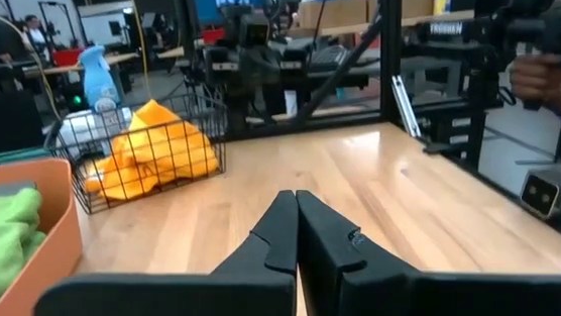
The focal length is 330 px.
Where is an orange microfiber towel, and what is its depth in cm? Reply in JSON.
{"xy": [163, 152], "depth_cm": 57.2}
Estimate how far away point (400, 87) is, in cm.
73.6
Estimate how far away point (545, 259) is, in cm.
33.2
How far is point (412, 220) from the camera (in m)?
0.419
